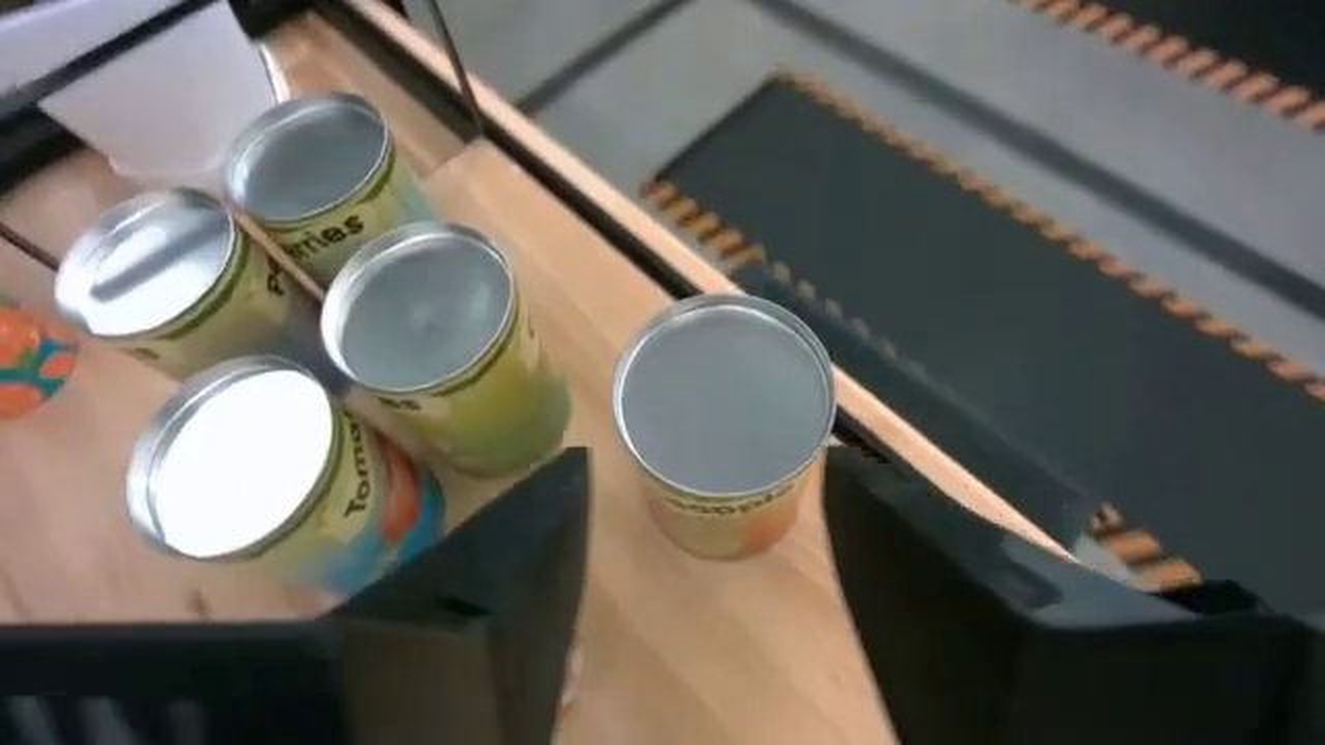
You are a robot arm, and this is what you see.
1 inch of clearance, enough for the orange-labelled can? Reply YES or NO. NO
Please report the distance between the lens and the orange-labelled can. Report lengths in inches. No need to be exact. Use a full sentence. Measured from the camera, the orange-labelled can is 8 inches away.
